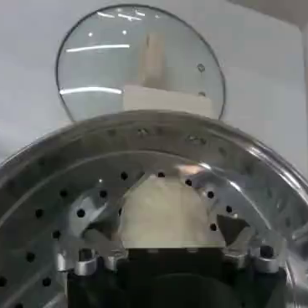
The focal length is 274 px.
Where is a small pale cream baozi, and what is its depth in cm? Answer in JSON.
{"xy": [164, 213], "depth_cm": 19.8}
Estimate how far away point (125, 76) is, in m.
0.44
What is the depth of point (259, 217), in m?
0.24
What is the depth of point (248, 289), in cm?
11.6
